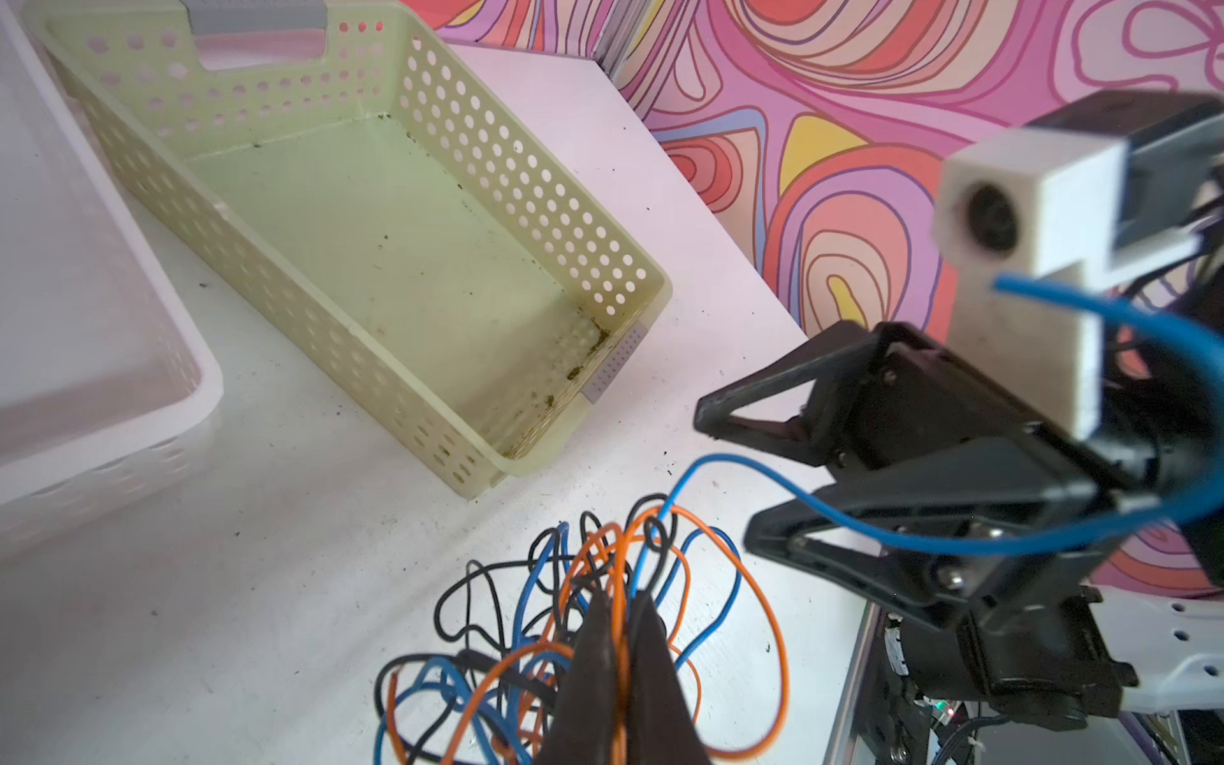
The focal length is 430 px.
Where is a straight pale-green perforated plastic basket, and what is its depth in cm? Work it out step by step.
Pixel: (350, 179)
Opposite edges: (236, 288), (453, 54)
Apparent size = √((453 − 236)² + (288 − 54)²) = 319 px
Real size ≈ 22.3 cm
Depth = focal length × real size ÷ apparent size = 430 × 22.3 ÷ 319 = 30.1 cm
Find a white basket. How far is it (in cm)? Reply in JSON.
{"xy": [108, 373], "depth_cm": 20.1}
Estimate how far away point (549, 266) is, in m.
0.39
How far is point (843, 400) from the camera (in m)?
0.19
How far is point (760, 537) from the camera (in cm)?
13.3
